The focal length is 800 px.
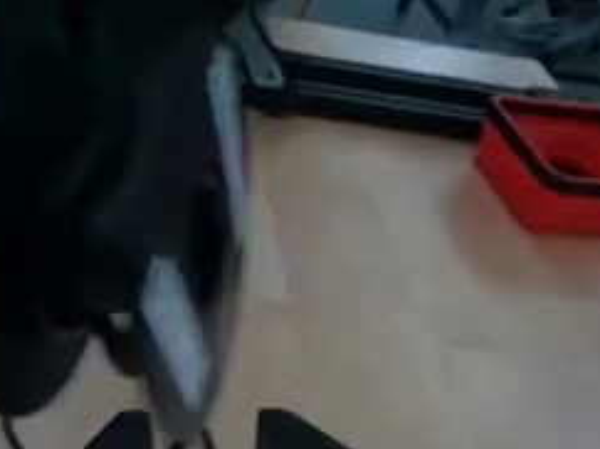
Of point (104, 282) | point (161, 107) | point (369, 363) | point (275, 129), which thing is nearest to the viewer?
point (104, 282)

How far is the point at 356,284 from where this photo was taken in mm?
520

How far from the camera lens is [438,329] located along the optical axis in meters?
0.51

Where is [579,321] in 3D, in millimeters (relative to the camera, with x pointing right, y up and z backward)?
(175, -65, -560)

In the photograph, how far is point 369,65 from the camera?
74.7 cm

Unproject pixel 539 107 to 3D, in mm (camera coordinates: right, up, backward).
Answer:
(183, 90, -699)

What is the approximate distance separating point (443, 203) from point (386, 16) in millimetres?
2495

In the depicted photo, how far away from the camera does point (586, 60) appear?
3.26 metres

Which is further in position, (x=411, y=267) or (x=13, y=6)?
(x=411, y=267)

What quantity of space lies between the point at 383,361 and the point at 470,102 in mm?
338

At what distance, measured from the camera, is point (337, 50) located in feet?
2.54

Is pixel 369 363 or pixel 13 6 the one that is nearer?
pixel 13 6

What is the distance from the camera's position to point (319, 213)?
0.57m

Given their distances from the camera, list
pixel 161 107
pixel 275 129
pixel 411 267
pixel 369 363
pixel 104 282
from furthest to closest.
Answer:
pixel 275 129 → pixel 411 267 → pixel 369 363 → pixel 161 107 → pixel 104 282

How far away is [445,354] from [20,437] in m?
0.26

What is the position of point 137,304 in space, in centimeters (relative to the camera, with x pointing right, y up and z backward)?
(-2.6, -1.3, -12.8)

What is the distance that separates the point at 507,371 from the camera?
0.50 metres

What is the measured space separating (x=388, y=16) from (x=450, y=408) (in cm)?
269.6

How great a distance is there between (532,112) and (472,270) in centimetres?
18.3

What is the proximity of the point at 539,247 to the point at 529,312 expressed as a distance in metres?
0.08

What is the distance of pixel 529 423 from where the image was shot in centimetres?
46.9

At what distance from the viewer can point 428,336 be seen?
1.644ft

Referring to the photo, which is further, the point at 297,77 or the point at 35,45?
the point at 297,77
